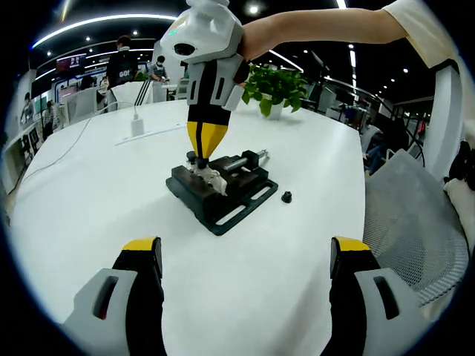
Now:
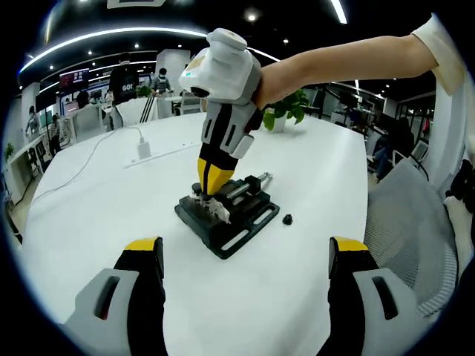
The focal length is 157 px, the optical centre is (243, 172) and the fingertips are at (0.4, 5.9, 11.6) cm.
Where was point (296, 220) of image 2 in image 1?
[296, 198]
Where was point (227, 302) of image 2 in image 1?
[222, 286]
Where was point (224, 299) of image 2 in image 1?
[219, 281]
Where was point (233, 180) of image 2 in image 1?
[228, 157]
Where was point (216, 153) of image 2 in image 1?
[206, 111]
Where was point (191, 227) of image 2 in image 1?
[183, 200]
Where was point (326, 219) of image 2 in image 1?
[325, 201]
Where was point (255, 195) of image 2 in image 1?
[253, 170]
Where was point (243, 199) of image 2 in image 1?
[238, 174]
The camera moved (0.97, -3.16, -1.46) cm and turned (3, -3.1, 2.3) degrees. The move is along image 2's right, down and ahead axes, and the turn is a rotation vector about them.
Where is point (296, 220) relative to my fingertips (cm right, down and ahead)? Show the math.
Match in image 1: (296, 198)
Lens distortion: too large to triangulate
Estimated depth ≈ 26.9 cm
Right of the camera ≈ 9.8 cm
Down from the camera ≈ 8.9 cm
Offset = (right, down, depth) - fingertips = (9.8, 8.9, 26.9) - (0.4, 5.9, 11.6) = (9.4, 3.0, 15.3) cm
Between the fingers? no
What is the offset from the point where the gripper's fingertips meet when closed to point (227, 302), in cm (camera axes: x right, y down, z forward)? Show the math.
Match in image 1: (222, 286)
Lens distortion: too large to triangulate
Estimated depth ≈ 13.6 cm
Right of the camera ≈ -1.9 cm
Down from the camera ≈ 15.3 cm
Offset = (right, down, depth) - fingertips = (-1.9, 15.3, 13.6) - (0.4, 5.9, 11.6) = (-2.3, 9.4, 2.0) cm
Between the fingers? no
